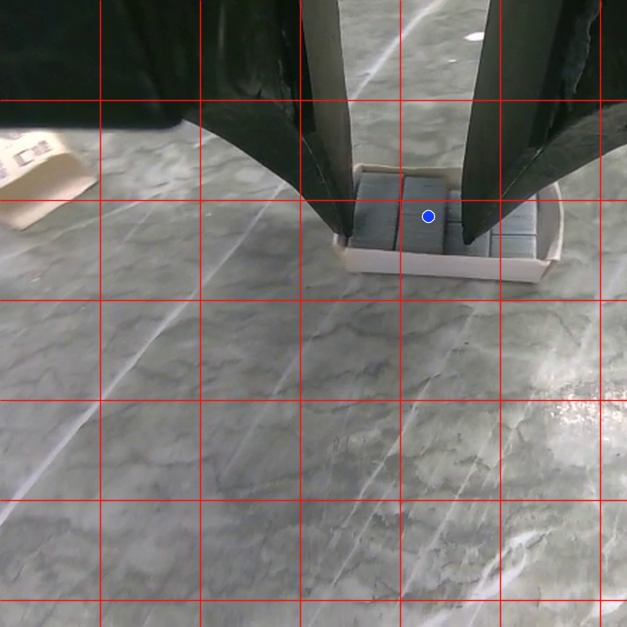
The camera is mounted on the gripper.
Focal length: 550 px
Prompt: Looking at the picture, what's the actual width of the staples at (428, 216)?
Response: The width of the staples at (428, 216) is 1.3 cm.

